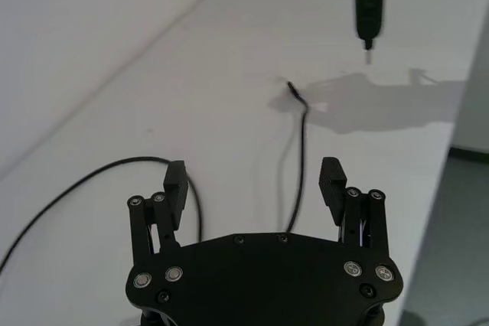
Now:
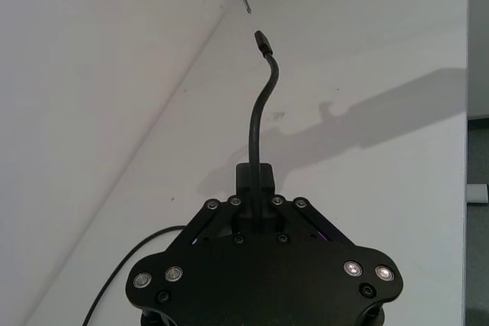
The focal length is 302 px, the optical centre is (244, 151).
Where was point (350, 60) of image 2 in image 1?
[383, 58]
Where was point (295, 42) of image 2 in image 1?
[333, 24]
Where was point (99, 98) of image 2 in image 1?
[122, 13]
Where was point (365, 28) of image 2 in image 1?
[405, 33]
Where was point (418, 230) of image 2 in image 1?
[407, 225]
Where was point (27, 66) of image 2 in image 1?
out of view
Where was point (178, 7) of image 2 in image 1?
out of view
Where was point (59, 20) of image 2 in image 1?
out of view
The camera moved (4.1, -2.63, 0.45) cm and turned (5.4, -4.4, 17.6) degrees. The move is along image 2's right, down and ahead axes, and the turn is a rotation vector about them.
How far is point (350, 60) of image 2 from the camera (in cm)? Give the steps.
Match in image 1: (383, 58)
Lens distortion: small
Without the rotation = (383, 58) rotated by (-5.4, 4.4, -17.6) degrees = (376, 44)
Shift in x = 376 − 350 = 26 px
Pixels from centre = 376 − 244 = 132 px
Depth = (focal length × move right − pixels from centre × move ahead) ÷ shift = (302 × 4.1 − 132 × 0.45) ÷ 26 = (1238.2 − 59.4) ÷ 26 = 1178.8 ÷ 26 = 45.3 cm
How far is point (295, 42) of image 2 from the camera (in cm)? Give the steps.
Match in image 1: (333, 24)
Lens distortion: small
Without the rotation = (333, 24) rotated by (-5.4, 4.4, -17.6) degrees = (316, 30)
Shift in x = 316 − 295 = 21 px
Pixels from centre = 316 − 244 = 72 px
Depth = (focal length × move right − pixels from centre × move ahead) ÷ shift = (302 × 4.1 − 72 × 0.45) ÷ 21 = (1238.2 − 32.4) ÷ 21 = 1205.8 ÷ 21 = 57.4 cm
